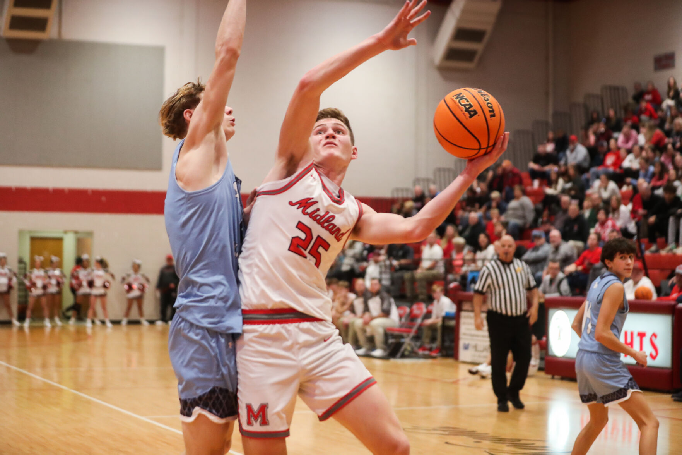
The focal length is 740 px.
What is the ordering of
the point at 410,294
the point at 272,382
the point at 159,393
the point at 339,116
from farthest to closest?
the point at 410,294 > the point at 159,393 > the point at 339,116 > the point at 272,382

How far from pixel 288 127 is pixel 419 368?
925cm

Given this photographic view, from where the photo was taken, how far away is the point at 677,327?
888 centimetres

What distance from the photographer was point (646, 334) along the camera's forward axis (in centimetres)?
923

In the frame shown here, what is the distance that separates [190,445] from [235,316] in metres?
0.52

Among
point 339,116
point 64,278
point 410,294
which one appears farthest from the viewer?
point 64,278

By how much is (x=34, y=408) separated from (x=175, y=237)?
5.63 meters

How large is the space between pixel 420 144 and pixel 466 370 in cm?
1192

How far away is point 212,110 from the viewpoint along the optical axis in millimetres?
2846

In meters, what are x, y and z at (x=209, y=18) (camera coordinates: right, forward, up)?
(-3.72, 20.88, 5.93)

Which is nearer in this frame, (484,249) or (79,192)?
(484,249)

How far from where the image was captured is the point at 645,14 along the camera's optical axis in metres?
20.2

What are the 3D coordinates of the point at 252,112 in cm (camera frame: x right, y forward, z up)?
(-253, 2111, 329)

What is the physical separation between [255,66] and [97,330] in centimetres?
851

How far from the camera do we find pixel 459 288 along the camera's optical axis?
1391cm

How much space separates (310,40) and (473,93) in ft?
62.2

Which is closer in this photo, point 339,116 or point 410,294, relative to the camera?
point 339,116

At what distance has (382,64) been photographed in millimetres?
22172

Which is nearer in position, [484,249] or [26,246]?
[484,249]

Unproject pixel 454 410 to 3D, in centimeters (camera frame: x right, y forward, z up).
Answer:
(121, 789, -196)

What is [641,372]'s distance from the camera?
30.5 ft

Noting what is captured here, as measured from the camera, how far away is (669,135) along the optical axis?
16.3m

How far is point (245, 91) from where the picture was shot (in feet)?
68.9
